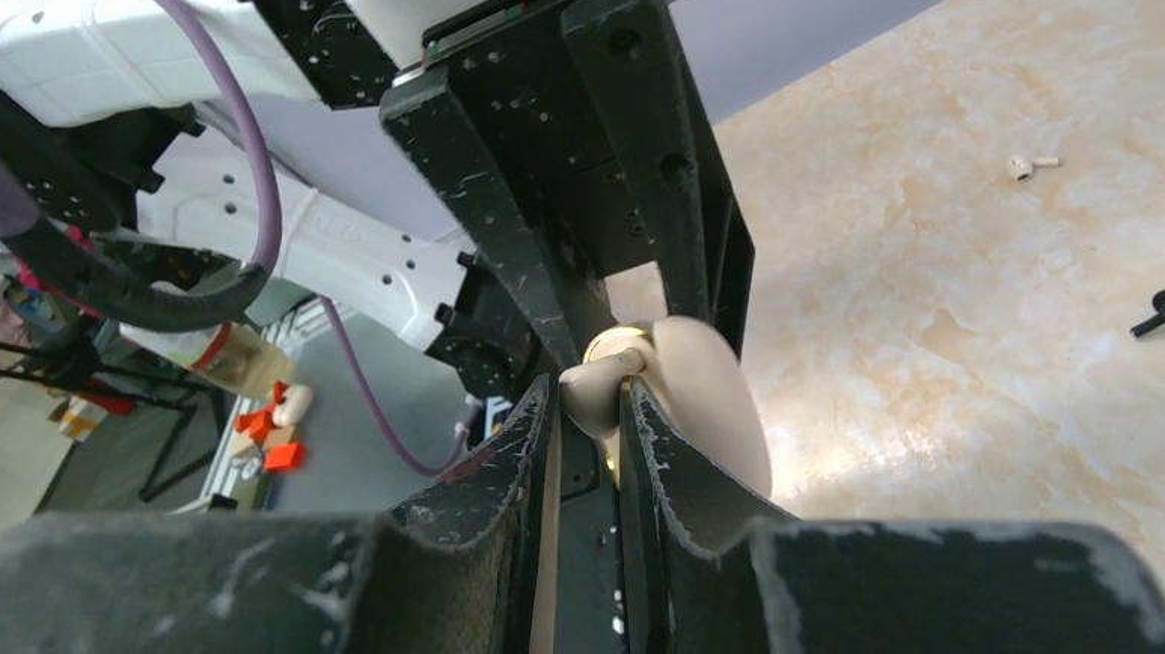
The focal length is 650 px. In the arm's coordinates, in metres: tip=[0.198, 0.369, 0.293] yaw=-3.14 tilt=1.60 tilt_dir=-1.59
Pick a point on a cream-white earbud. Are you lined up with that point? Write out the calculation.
Cream-white earbud: pixel (1022, 165)
Where the gripper would land if lowered straight down: (594, 386)
Error right in the picture ~ 0.173 m
Error up in the picture ~ 0.271 m
Picture right, in the arm's axes = (cos(yaw), sin(yaw)) = (cos(-3.14), sin(-3.14)) = (-1.000, -0.002)
Picture up, in the arm's axes = (-sin(yaw), cos(yaw)) = (0.002, -1.000)
Move = error right * picture right + error up * picture up = 0.173 * (-1.000, -0.002) + 0.271 * (0.002, -1.000) = (-0.172, -0.271) m
Target = tip + move = (0.198, 0.369) + (-0.172, -0.271) = (0.026, 0.098) m
Length of the move = sqrt((-0.172)**2 + (-0.271)**2) = 0.321 m
Lined up (within 0.02 m)? 0.321 >= 0.02, so no
